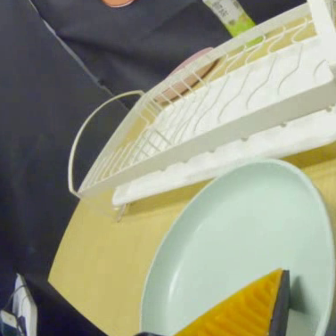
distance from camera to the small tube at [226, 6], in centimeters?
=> It's 50 centimetres away.
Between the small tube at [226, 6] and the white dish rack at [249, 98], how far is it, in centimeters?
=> 30 centimetres or so.
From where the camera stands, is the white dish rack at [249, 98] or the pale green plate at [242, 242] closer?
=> The pale green plate is closest.
